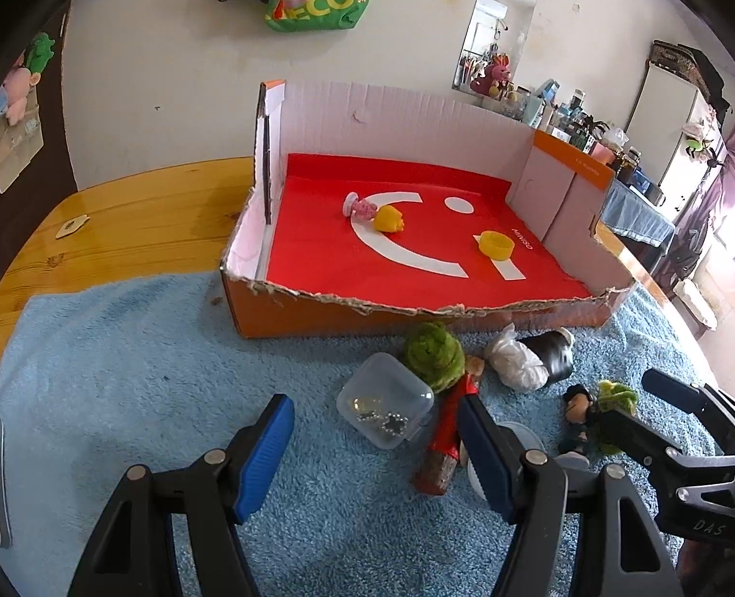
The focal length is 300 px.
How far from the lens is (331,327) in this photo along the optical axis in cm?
13.9

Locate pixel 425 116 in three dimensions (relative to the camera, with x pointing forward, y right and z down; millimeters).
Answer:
(258, 57, -188)

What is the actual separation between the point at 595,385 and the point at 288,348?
0.202m

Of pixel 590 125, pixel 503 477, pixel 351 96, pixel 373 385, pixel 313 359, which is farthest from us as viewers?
pixel 590 125

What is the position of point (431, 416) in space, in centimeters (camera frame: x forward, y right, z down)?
(13.2, 3.1, 5.6)

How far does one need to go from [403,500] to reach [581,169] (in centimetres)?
30.0

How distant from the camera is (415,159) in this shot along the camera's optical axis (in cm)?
28.9

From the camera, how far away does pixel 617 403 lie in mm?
115

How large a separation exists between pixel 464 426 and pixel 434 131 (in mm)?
283

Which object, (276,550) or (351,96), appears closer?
(276,550)

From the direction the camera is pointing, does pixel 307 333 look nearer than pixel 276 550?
No

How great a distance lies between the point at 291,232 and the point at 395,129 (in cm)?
15.5

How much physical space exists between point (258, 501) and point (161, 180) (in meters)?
0.382

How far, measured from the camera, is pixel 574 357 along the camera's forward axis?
166 millimetres

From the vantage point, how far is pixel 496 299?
7.44 inches

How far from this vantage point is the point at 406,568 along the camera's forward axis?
3.14 inches

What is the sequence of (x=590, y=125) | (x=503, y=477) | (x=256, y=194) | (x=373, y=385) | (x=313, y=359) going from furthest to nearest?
(x=590, y=125), (x=256, y=194), (x=313, y=359), (x=373, y=385), (x=503, y=477)

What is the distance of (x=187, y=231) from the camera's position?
218mm

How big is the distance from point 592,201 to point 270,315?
0.918 feet

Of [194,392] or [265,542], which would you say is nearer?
[265,542]

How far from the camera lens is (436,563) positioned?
0.082m

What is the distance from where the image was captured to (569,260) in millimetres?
238

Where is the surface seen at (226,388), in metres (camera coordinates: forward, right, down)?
(0.126, -0.068, 0.042)
